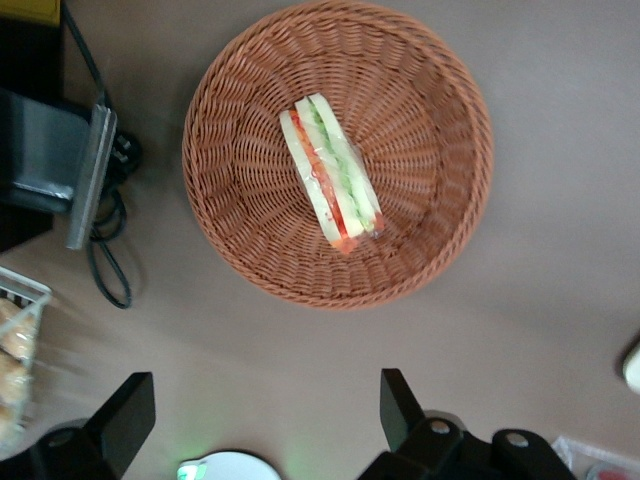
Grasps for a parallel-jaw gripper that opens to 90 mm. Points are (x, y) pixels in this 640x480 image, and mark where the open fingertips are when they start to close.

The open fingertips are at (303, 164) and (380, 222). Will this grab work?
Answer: No

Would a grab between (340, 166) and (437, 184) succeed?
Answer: No

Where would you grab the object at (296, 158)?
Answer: [[294, 194], [378, 163]]

